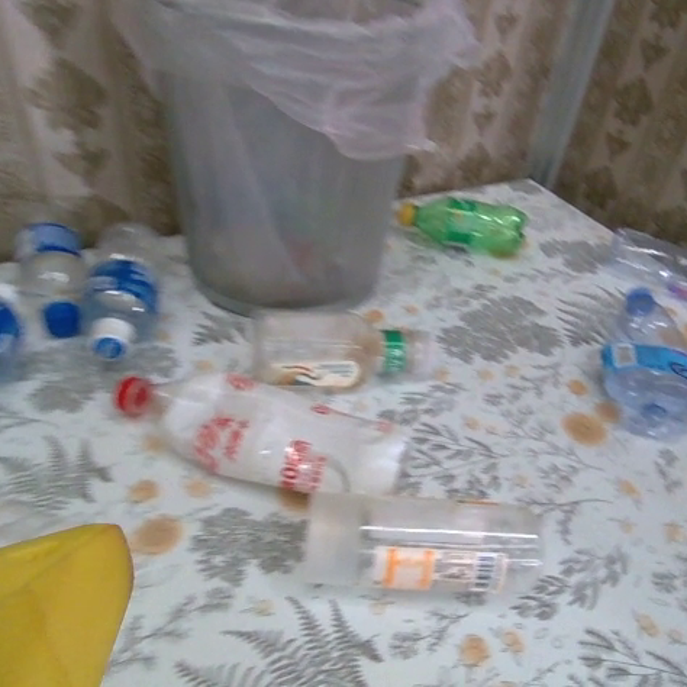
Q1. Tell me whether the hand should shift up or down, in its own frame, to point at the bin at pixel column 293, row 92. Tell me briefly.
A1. It's up in the gripper's frame.

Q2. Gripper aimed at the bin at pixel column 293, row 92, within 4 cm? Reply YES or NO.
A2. NO

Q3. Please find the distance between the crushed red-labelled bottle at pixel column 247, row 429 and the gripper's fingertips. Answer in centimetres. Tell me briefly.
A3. Distance is 33.9 cm.

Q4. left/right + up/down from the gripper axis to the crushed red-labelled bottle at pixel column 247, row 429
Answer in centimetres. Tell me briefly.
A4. It's 11.4 cm left and 16.7 cm down.

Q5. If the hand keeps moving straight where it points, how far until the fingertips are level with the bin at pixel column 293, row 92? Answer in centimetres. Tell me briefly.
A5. Still 36.7 cm.

